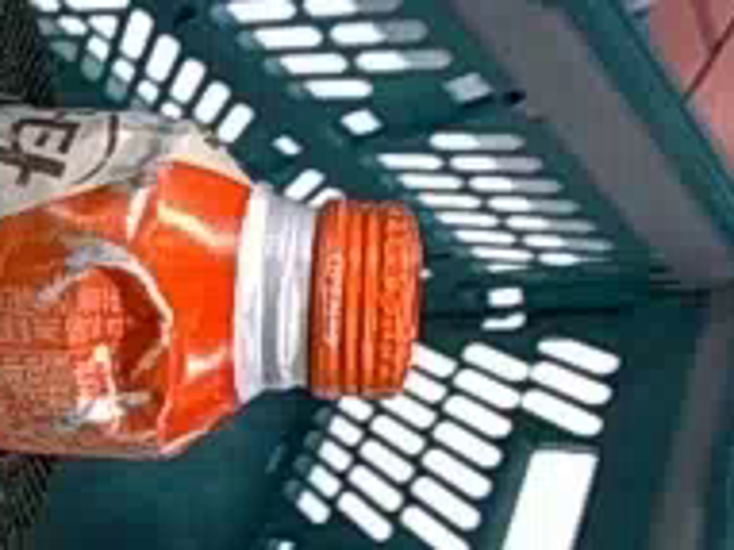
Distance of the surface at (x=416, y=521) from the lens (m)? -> approx. 0.364 m
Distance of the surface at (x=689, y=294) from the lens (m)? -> approx. 0.325 m
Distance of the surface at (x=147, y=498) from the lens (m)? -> approx. 0.407 m
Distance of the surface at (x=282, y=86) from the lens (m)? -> approx. 0.318 m
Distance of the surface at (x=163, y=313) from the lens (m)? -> approx. 0.146 m
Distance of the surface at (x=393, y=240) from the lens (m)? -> approx. 0.168 m
